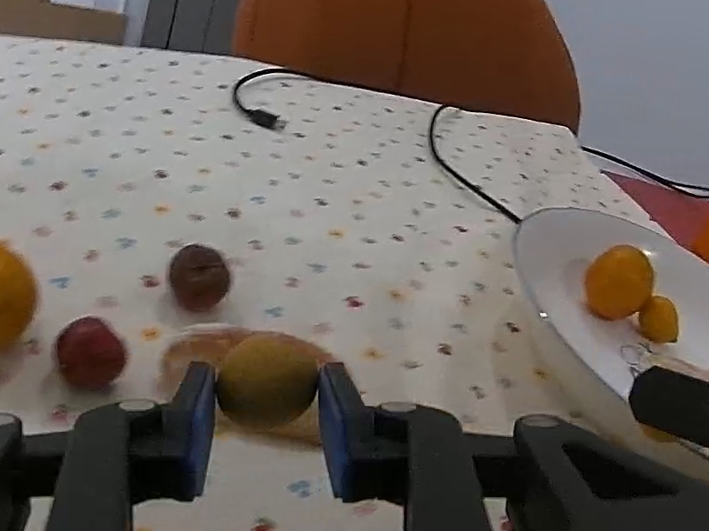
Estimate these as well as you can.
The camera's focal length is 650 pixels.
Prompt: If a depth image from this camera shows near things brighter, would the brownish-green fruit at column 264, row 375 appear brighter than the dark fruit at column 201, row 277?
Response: yes

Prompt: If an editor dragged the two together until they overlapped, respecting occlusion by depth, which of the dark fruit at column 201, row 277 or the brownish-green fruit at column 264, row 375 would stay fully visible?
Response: the brownish-green fruit

